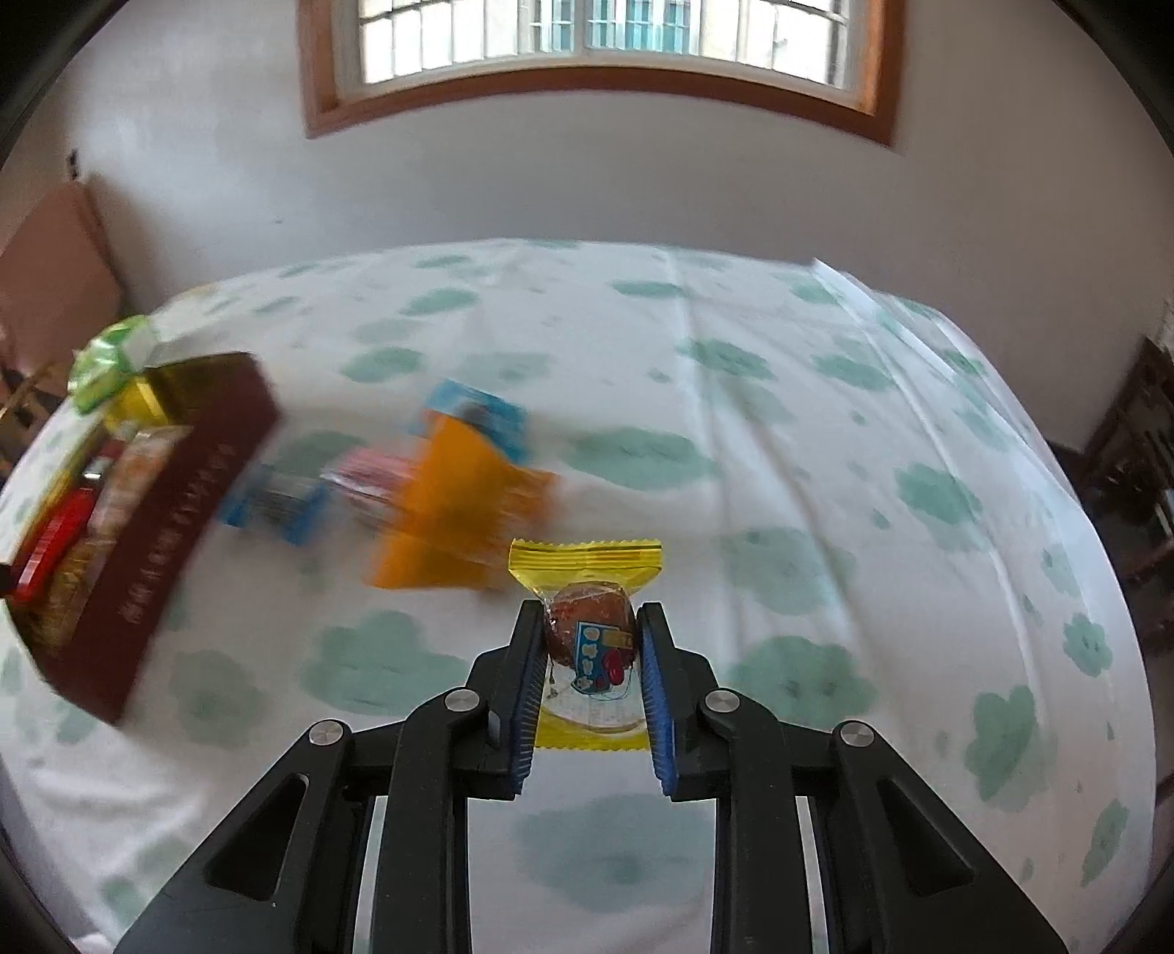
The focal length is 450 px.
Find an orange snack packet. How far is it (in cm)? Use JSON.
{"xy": [467, 501], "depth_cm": 15.6}
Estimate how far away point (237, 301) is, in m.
0.421
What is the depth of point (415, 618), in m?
0.165
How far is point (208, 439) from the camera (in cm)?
18.2
